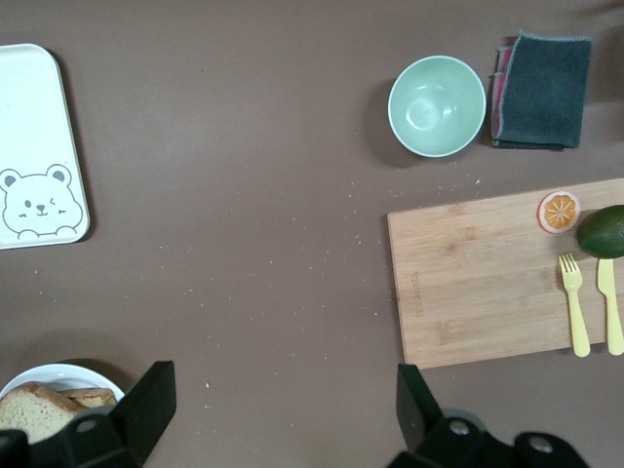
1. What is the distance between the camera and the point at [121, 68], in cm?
I'd say 50.7 cm.
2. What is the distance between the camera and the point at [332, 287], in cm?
I'd say 55.4 cm.
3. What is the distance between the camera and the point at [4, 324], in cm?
I'd say 57.2 cm.
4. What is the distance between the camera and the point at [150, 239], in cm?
I'd say 54.6 cm.
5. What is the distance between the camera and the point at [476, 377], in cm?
I'd say 57.3 cm.
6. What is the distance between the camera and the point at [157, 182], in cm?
I'd say 53.2 cm.
